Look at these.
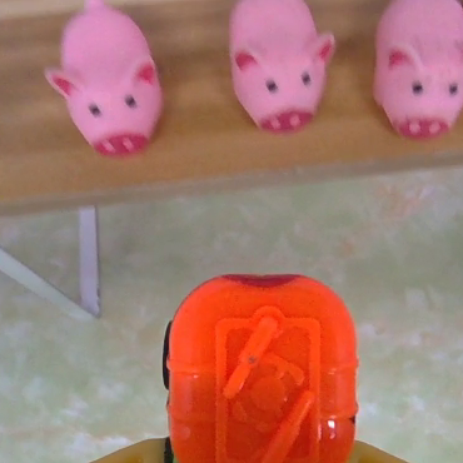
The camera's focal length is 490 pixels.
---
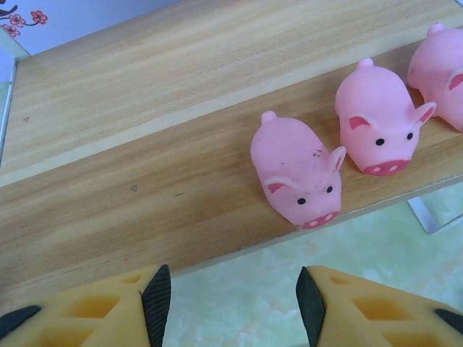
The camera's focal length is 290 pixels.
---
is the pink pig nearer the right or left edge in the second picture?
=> Right.
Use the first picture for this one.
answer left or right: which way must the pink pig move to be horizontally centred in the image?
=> Right.
